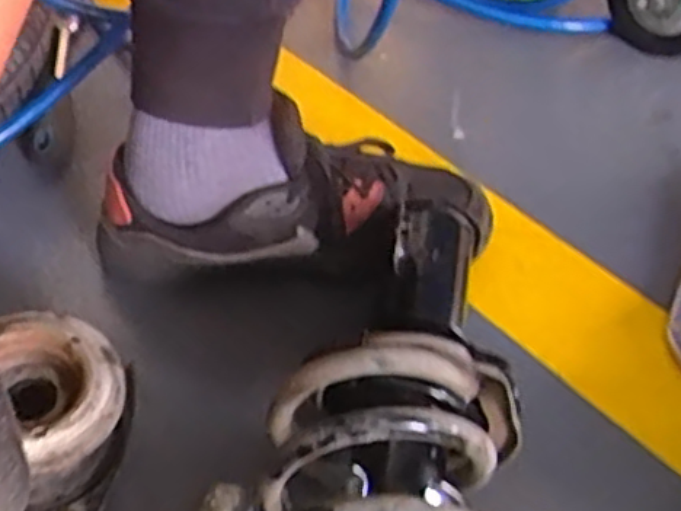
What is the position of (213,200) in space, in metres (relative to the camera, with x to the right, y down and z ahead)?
(-0.081, -0.035, 0.538)

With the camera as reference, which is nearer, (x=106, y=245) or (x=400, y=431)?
(x=400, y=431)

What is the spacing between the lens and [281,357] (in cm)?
59.2

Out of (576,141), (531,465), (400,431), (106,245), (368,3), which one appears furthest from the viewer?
(368,3)

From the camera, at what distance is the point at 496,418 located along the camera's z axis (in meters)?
0.46

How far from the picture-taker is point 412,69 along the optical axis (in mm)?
821

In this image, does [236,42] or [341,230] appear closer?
[236,42]

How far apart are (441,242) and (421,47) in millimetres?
384

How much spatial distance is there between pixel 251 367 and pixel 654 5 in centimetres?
52.5

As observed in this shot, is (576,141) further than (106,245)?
Yes

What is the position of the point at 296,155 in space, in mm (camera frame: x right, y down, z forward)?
(-29, -64, 546)

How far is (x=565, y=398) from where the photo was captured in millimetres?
573

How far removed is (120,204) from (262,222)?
9.4 cm

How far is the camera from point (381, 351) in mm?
431

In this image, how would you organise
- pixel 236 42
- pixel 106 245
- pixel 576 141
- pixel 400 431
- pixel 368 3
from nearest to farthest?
pixel 400 431 < pixel 236 42 < pixel 106 245 < pixel 576 141 < pixel 368 3

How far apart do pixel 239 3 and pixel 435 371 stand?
227 mm

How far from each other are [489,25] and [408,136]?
234 millimetres

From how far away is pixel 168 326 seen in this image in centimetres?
58.7

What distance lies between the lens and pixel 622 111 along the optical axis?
82.9cm

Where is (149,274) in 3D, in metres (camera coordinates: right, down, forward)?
(-0.135, 0.013, 0.598)

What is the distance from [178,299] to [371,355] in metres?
0.21

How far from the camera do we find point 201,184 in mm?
532

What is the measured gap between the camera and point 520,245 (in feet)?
2.15
